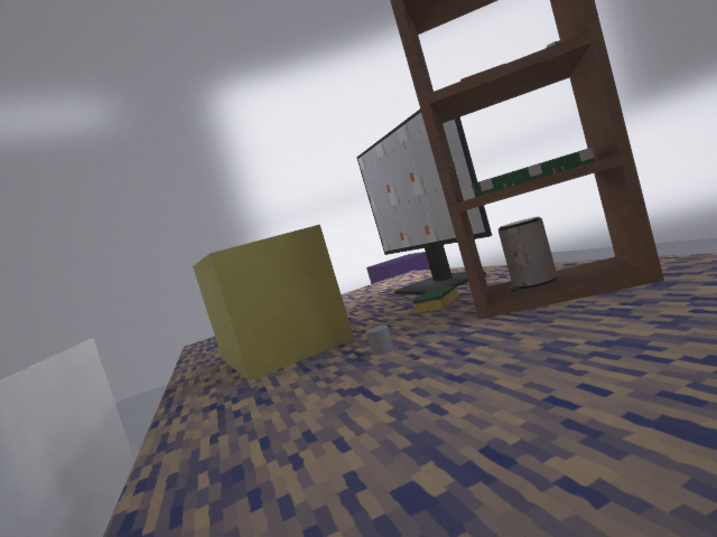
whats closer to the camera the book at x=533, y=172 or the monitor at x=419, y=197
book
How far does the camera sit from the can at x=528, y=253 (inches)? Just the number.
28.9
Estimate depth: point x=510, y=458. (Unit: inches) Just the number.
12.1
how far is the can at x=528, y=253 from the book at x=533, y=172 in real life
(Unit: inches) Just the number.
5.2
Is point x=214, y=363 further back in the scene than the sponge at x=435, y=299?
Yes
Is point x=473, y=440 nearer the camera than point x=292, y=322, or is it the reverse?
point x=473, y=440
